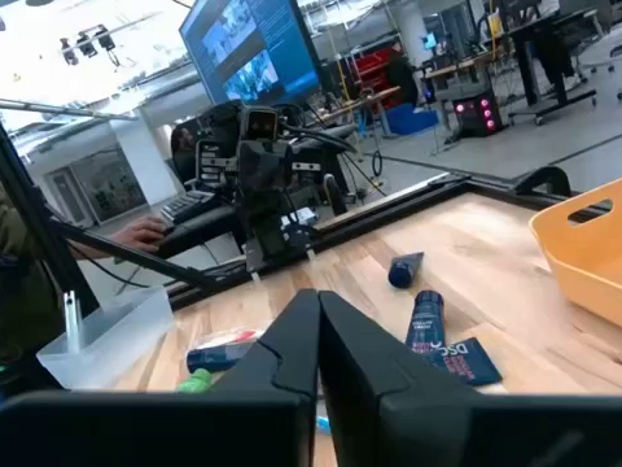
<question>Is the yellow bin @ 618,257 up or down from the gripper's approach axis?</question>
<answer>Down.</answer>
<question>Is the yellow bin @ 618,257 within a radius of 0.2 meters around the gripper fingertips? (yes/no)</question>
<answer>No.</answer>
